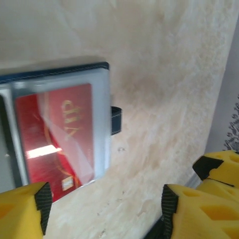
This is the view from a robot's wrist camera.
> Between point [190, 188] and the holder at [49, 75], which is nearer the lens? Reply in plain English.
Point [190, 188] is closer to the camera.
> how about point [48, 53], is it farther than 27cm from the camera
no
> How far does the camera sit from point [69, 103]? Reply in plain English.
The depth is 13.2cm.
